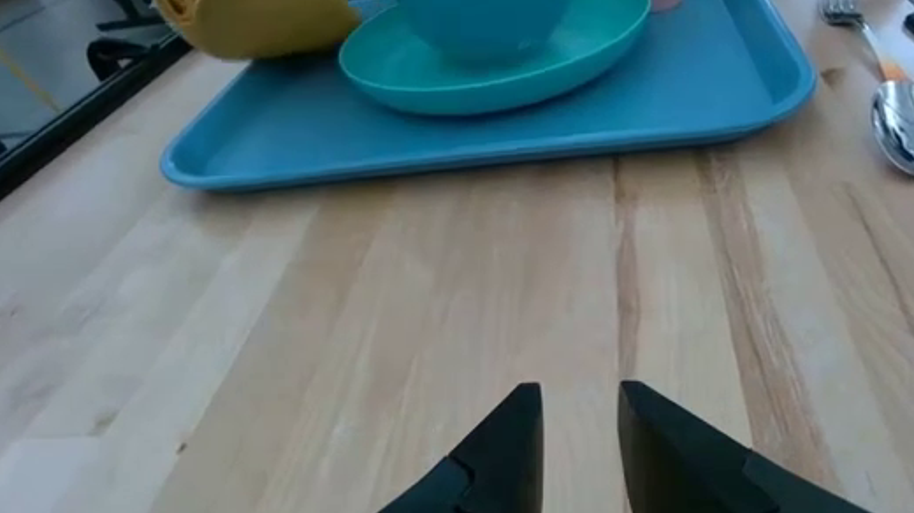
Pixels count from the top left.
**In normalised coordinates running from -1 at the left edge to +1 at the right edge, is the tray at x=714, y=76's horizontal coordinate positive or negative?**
Positive

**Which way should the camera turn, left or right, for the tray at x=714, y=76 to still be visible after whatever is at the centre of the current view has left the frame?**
Right

